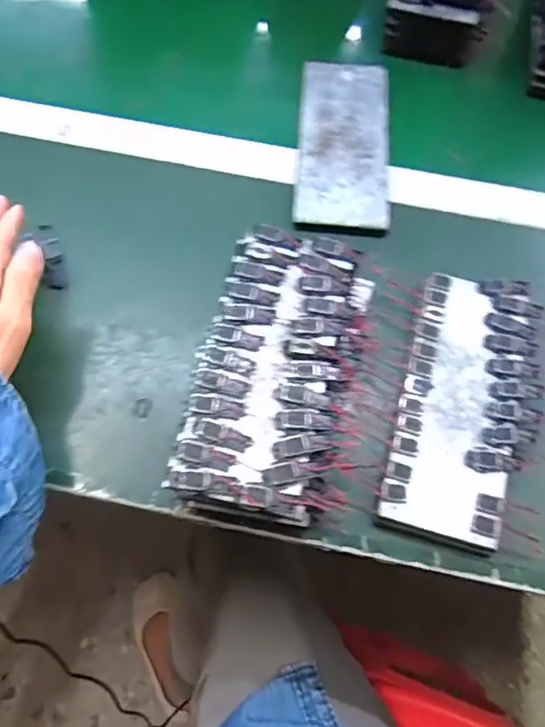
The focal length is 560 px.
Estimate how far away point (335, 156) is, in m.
0.514
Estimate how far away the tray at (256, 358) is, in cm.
40.3
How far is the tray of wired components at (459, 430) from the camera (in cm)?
41.7
